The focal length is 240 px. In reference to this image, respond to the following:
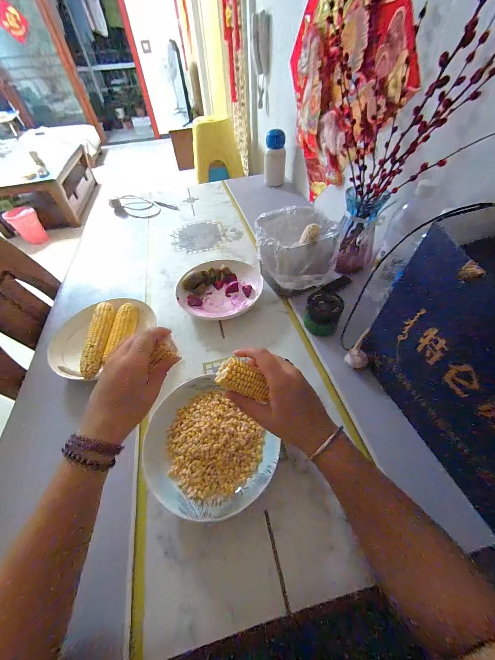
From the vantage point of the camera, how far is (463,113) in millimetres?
363

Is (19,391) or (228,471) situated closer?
(228,471)

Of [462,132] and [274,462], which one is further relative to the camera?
[462,132]

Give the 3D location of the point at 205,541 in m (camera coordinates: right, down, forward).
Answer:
(-0.054, 0.272, 0.305)

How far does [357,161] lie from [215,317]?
0.458 metres

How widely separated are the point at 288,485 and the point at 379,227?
0.571 metres

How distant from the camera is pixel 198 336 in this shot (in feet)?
1.702

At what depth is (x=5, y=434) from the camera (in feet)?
1.350

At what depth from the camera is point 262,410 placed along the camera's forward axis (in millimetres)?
301

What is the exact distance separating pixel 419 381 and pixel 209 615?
1.221 ft

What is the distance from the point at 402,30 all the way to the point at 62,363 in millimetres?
890

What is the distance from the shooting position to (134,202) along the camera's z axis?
987 mm

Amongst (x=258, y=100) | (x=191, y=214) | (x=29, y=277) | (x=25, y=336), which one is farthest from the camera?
(x=258, y=100)

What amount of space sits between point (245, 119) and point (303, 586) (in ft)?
6.341

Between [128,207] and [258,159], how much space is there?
827 millimetres

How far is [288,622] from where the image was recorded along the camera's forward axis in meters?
0.257

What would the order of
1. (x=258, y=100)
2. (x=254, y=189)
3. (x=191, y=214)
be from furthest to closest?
(x=258, y=100) > (x=254, y=189) > (x=191, y=214)

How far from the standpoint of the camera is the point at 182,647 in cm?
24.9

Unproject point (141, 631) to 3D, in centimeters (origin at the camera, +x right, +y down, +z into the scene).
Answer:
(-11.4, 32.3, 25.5)

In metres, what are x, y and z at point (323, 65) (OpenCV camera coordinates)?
(0.194, -0.676, 0.607)

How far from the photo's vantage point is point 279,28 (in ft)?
2.764

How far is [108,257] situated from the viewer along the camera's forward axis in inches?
28.49

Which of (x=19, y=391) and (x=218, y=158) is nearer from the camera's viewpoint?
(x=19, y=391)
